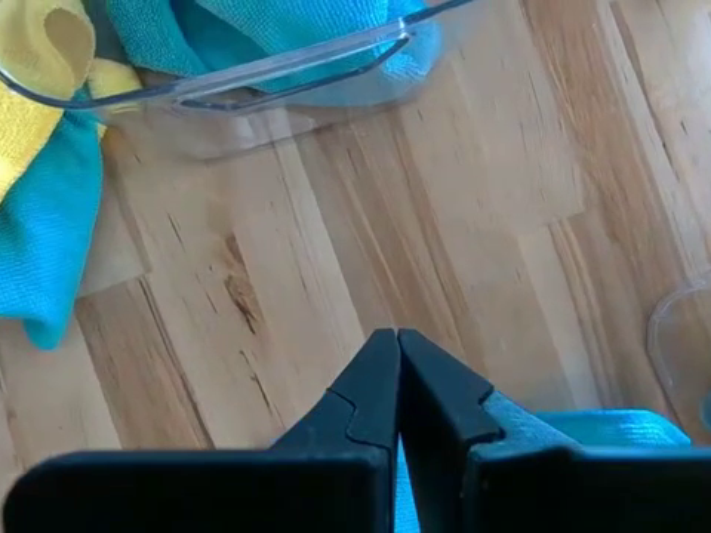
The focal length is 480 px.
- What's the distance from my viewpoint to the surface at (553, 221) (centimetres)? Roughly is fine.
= 24
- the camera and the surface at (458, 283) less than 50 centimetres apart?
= yes
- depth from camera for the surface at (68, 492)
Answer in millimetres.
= 34
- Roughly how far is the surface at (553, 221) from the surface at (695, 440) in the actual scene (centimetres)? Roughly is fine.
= 13
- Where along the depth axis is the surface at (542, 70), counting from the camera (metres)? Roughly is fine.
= 0.25
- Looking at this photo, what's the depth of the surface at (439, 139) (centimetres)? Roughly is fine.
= 24
